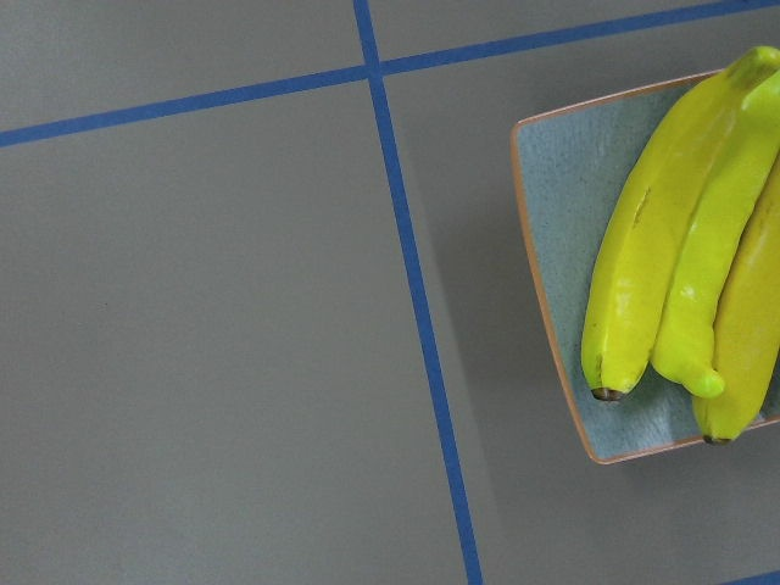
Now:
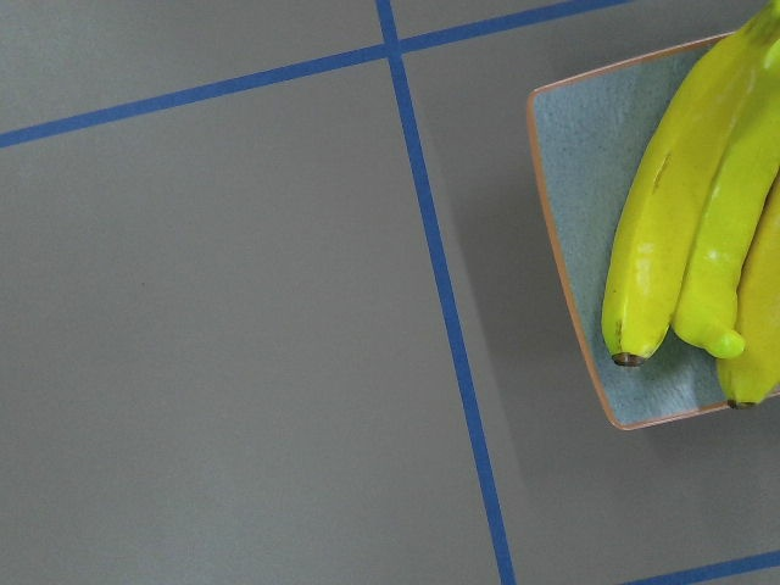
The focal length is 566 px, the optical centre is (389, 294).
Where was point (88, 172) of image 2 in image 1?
[49, 185]
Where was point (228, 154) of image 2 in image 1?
[200, 171]
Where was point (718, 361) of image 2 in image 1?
[695, 396]
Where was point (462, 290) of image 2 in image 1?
[440, 317]
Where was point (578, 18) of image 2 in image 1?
[559, 48]
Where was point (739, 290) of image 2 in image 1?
[715, 327]
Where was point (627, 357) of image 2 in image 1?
[606, 392]
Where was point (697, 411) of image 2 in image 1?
[673, 445]
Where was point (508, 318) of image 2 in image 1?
[486, 347]
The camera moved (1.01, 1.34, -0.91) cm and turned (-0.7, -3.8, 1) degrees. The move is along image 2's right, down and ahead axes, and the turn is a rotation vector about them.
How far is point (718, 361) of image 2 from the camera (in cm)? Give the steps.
In image 1: (695, 396)
Lens distortion: small
Without the rotation = (695, 396) rotated by (0.7, 3.8, -1) degrees = (746, 387)
Shift in x = 746 - 718 = 28 px
Pixels from centre = 746 - 389 = 357 px
Depth = (focal length * move right - pixels from centre * move ahead) / shift = (566 * 1.01 - 357 * (-0.91)) / 28 = (571.66 - (-324.87)) / 28 = 896.53 / 28 = 32.0 cm
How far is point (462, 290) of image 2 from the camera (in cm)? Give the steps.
In image 1: (440, 317)
Lens distortion: small
Without the rotation = (440, 317) rotated by (0.7, 3.8, -1) degrees = (478, 309)
Shift in y = 309 - 290 = 19 px
Pixels from centre = 309 - 294 = 15 px
Depth = (focal length * move down - pixels from centre * move ahead) / shift = (566 * 1.34 - 15 * (-0.91)) / 19 = (758.44 - (-13.65)) / 19 = 772.09 / 19 = 40.6 cm
